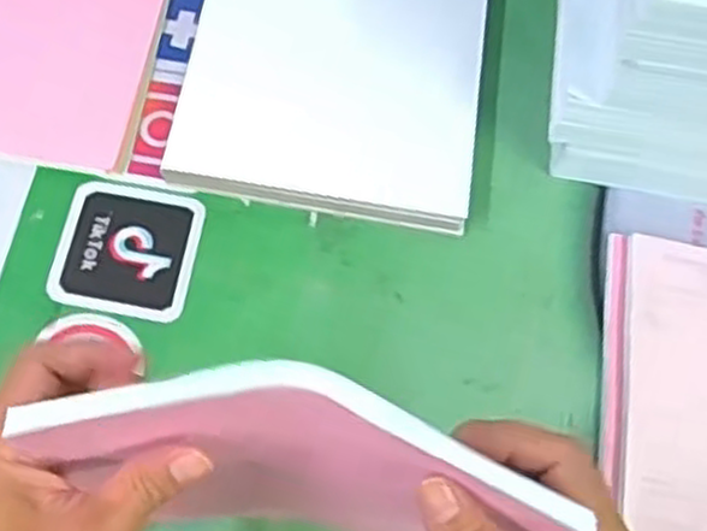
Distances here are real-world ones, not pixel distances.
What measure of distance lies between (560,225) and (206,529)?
32.7cm

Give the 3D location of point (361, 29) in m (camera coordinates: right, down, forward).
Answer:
(0.006, -0.181, 0.684)

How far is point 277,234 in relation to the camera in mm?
636

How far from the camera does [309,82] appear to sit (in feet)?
2.184

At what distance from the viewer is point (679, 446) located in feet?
1.983

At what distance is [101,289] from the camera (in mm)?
608

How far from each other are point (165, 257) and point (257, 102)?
0.134 m

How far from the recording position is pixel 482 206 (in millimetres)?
661

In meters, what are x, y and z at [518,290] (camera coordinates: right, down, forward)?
(0.115, 0.017, 0.638)

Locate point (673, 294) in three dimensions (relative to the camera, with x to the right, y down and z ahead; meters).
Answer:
(0.218, 0.019, 0.631)

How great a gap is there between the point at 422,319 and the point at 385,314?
26 millimetres

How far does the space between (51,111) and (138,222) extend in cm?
13.6

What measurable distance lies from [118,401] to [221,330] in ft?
0.972

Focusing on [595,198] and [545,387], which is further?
[595,198]

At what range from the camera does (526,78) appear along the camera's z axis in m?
0.700

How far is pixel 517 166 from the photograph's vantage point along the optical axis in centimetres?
67.5

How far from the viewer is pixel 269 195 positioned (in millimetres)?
643

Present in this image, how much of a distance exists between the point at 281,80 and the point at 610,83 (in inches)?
9.24

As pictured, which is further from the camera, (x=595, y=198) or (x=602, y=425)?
(x=595, y=198)

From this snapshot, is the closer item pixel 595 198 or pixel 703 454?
pixel 703 454

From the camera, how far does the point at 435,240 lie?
2.115 feet
